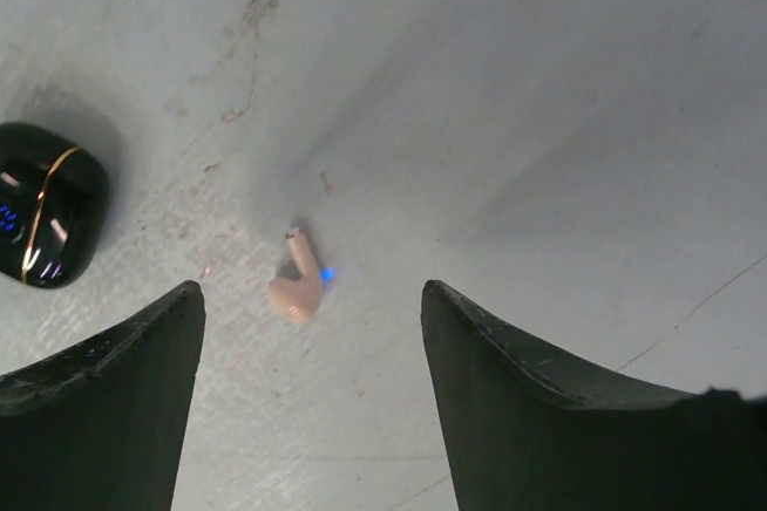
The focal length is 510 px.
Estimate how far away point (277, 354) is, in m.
0.191
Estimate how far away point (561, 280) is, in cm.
16.3
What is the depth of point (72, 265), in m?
0.166
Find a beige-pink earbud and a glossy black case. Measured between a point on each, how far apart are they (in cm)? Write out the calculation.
Beige-pink earbud: pixel (296, 294), depth ≈ 16.8 cm
Glossy black case: pixel (33, 193), depth ≈ 15.0 cm
Offset across the image ≈ 8.5 cm
Depth offset = 16.8 - 15.0 = 1.8 cm
Straight-line distance = √(offset across the image² + depth offset²) = √(8.5² + 1.8²) = 8.7 cm
